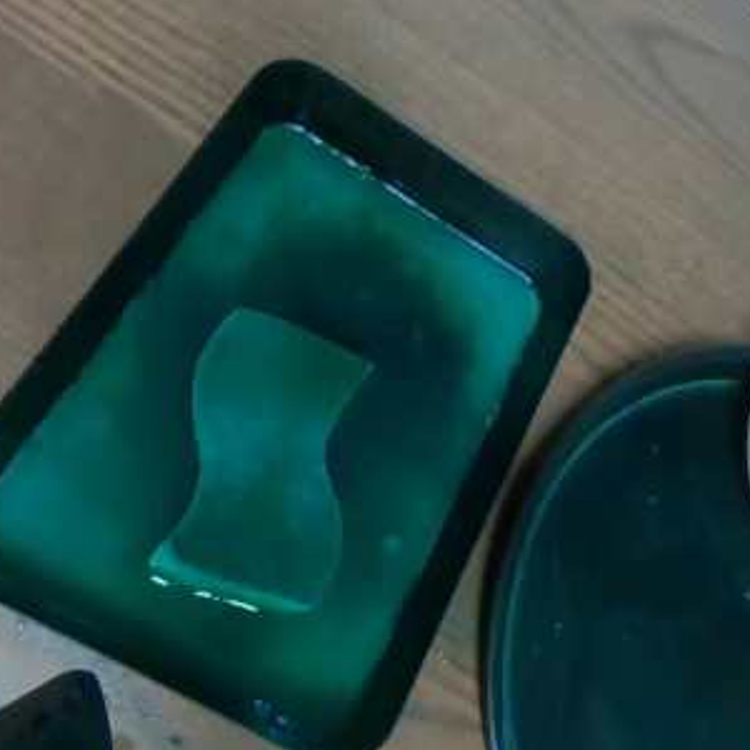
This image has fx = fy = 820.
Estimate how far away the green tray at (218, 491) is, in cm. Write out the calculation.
Physical span ~ 26.7 cm
Opposite edges: (133, 666), (405, 128)
Span in pixels = sqrt((405 - 133)**2 + (666 - 128)**2) = 603 px
Depth = focal length * physical span / span in pixels = 820 * 26.7 / 603 = 36.3 cm
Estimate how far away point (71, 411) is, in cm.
33.4
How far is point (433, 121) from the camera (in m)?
0.439
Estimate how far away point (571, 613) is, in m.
0.390
